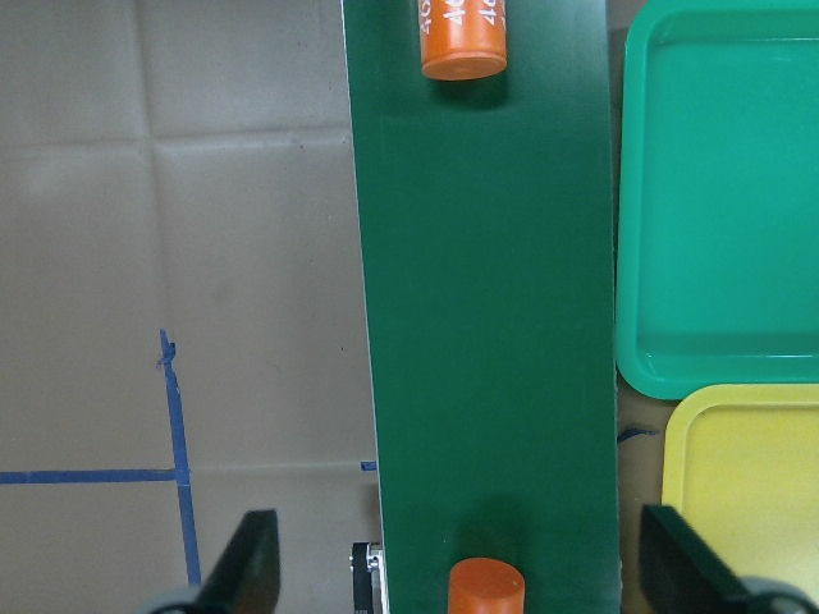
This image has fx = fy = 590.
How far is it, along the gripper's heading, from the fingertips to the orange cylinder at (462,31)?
about 15.8 centimeters
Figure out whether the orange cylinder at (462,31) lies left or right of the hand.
right
